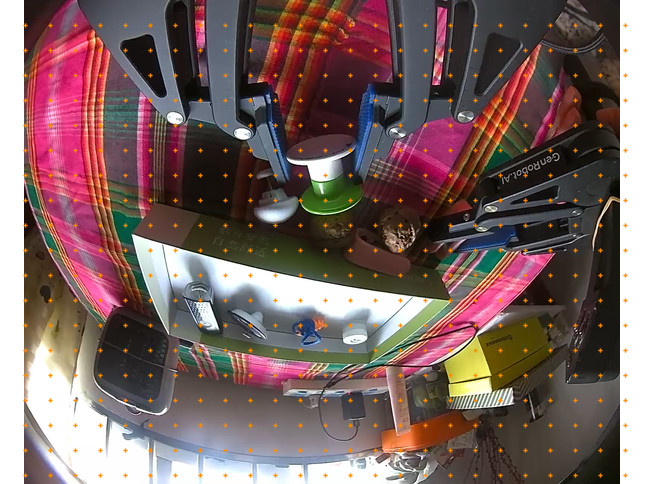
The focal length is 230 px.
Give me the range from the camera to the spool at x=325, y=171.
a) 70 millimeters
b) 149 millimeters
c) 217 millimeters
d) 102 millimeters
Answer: d
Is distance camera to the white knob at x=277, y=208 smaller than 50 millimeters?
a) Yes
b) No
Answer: b
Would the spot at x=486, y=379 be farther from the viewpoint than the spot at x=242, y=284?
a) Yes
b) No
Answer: a
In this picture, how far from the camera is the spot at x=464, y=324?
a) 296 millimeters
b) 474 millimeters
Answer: a
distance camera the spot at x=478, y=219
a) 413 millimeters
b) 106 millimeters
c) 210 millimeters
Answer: b
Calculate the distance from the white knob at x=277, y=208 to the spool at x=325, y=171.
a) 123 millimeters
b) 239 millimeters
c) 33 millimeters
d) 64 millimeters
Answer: c
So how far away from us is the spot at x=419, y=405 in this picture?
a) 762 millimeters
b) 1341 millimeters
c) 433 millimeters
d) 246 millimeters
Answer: c
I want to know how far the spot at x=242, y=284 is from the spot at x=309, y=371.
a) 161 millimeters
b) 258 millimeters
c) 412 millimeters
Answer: b
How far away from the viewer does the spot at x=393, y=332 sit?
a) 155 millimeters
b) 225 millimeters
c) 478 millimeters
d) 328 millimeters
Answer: b
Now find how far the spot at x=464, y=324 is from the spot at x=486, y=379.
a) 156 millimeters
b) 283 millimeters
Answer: a
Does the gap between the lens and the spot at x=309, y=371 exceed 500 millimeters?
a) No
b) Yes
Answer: a
